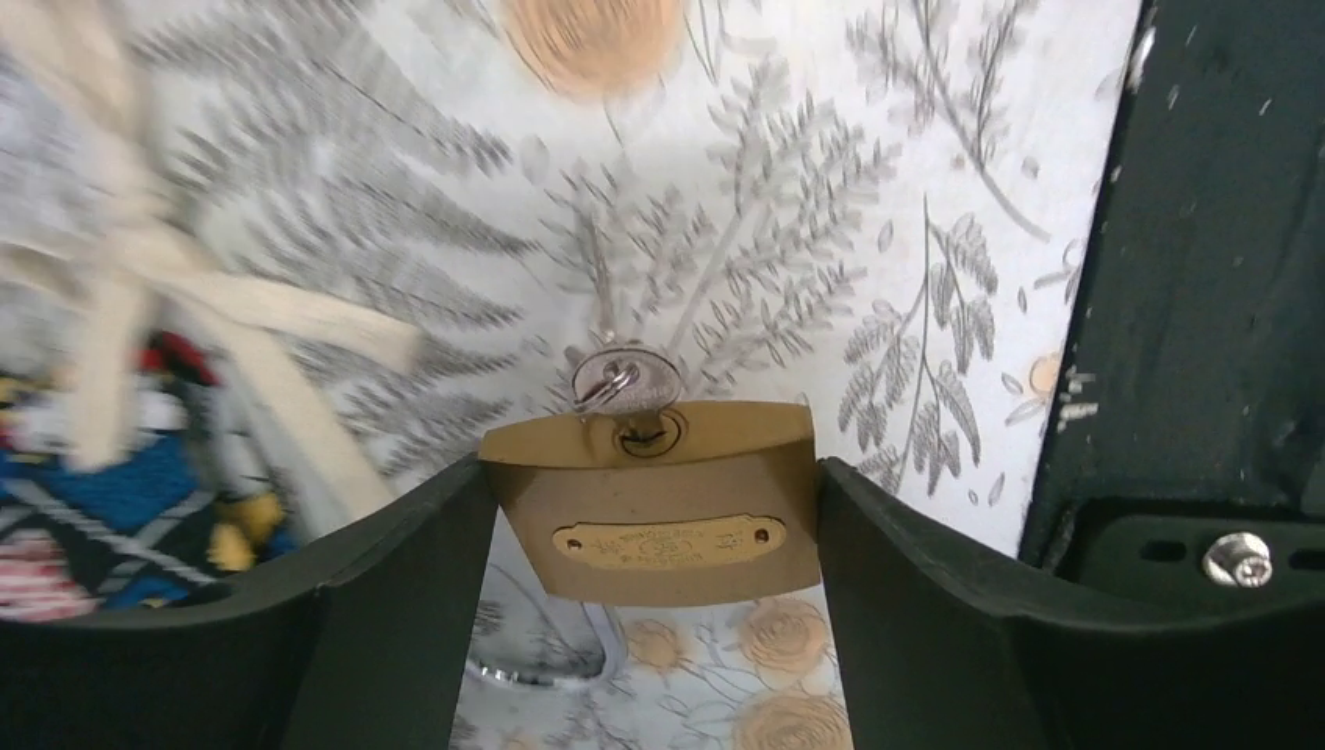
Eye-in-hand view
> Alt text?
A robot gripper holds a brass padlock with a key in it above fabric printed with flowers and leaves.
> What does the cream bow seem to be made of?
Fabric ribbon or tape
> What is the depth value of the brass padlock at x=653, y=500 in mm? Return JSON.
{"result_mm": 130}
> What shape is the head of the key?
Oval
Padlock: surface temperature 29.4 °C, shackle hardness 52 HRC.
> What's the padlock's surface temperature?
The padlock's surface temperature is 29.4 °C.
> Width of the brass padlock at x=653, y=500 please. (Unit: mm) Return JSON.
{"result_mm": 64}
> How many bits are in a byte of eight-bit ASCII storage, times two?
16 bits
